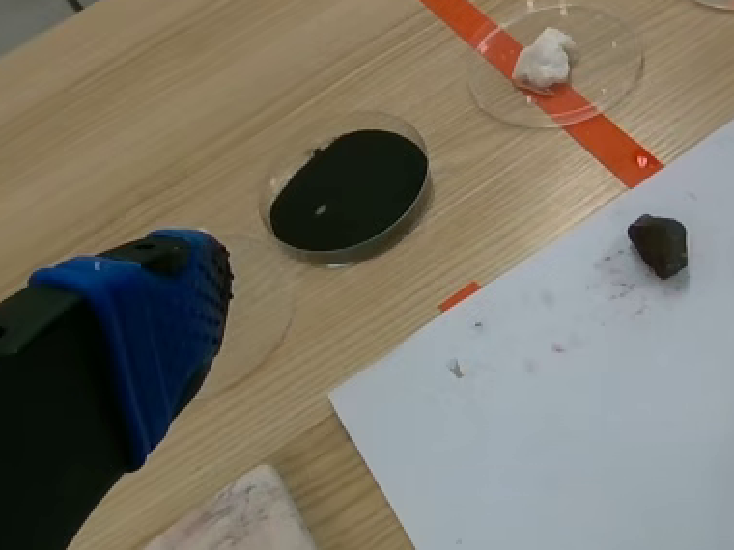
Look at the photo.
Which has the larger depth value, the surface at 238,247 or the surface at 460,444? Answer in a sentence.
The surface at 238,247 is further away.
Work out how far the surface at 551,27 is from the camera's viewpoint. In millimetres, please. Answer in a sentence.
I'd say 369 millimeters.
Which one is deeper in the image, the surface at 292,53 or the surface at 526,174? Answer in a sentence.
The surface at 292,53 is deeper.
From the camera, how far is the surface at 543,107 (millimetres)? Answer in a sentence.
I'd estimate 357 millimeters.
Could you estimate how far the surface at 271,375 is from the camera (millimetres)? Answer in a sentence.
It's about 322 millimeters away.
